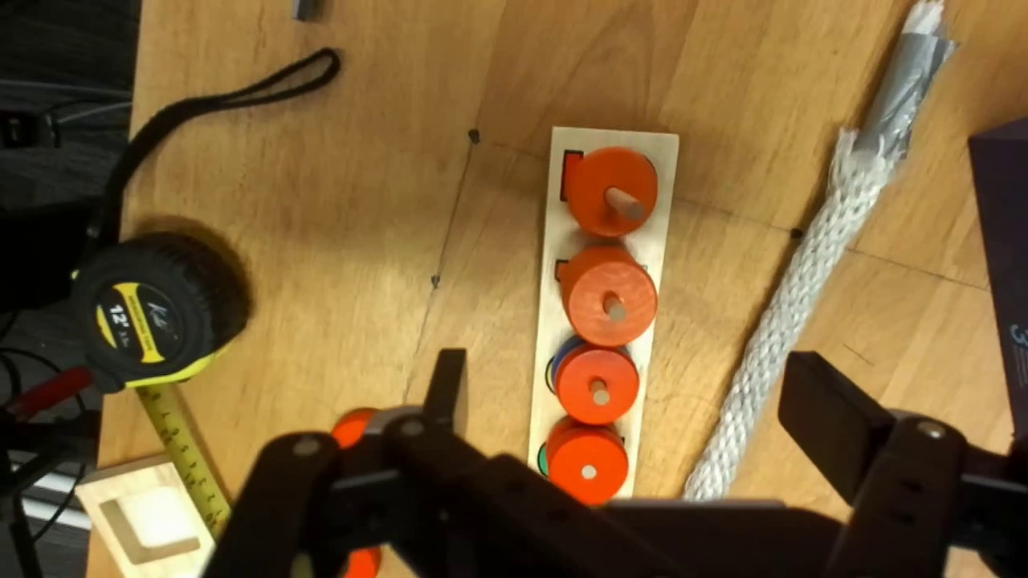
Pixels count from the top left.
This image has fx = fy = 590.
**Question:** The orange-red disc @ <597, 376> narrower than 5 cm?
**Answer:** Yes

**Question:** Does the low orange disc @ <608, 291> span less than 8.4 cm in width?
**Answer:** Yes

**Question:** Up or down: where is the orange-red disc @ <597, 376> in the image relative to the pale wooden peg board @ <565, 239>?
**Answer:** Down

